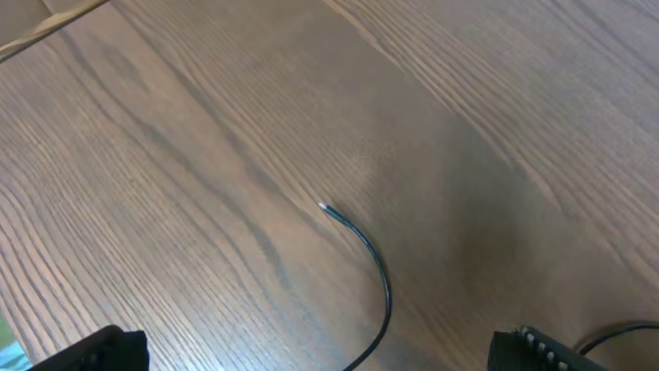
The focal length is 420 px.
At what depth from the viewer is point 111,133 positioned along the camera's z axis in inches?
16.51

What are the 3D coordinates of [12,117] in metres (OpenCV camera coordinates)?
(-0.327, -0.070, 0.423)

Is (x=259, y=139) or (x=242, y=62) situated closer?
(x=259, y=139)

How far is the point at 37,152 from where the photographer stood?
40.9cm

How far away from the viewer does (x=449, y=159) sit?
421 mm

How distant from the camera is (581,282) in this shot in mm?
378

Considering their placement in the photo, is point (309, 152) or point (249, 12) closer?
point (309, 152)

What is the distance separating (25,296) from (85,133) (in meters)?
0.17

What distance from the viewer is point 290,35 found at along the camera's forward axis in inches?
18.68

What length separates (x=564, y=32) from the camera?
48.9cm

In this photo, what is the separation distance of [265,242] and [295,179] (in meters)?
0.07

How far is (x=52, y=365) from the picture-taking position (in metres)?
0.07

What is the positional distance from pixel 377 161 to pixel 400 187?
0.113 feet

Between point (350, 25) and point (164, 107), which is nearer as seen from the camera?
point (164, 107)

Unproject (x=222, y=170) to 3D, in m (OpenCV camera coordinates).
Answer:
(-0.105, -0.014, 0.407)

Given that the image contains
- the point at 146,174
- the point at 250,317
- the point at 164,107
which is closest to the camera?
the point at 250,317

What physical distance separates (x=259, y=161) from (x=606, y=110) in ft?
1.21

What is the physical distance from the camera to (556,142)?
433mm

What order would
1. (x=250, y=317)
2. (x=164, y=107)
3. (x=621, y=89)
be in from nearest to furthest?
(x=250, y=317), (x=164, y=107), (x=621, y=89)

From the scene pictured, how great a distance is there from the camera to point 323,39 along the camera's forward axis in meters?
0.47

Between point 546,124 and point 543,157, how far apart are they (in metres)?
0.04

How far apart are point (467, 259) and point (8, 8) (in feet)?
1.88

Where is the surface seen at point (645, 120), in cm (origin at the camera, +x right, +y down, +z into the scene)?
(33.3, -6.8, 44.7)
